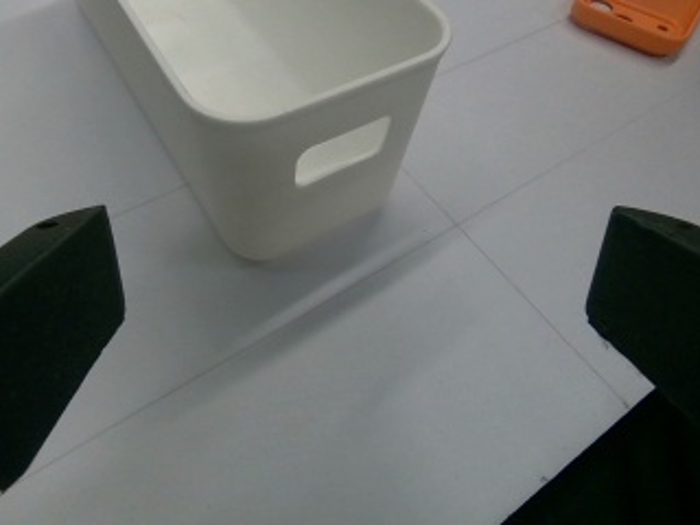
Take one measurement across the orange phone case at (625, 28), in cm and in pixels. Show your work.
Physical span ≈ 7.4 cm
Edge pixels: (585, 28), (694, 28)
Span in the image = 694 - 585 = 109 px
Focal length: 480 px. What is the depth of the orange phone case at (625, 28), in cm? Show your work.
Distance from the camera = focal length × physical span / span in the image = 480 × 7.4 / 109 = 32.6 cm
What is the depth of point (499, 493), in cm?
17.4
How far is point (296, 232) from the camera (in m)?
0.208
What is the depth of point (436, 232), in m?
0.234
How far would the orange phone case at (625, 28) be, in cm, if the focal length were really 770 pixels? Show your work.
Distance from the camera = focal length × physical span / span in the image = 770 × 7.4 / 109 = 52.3 cm
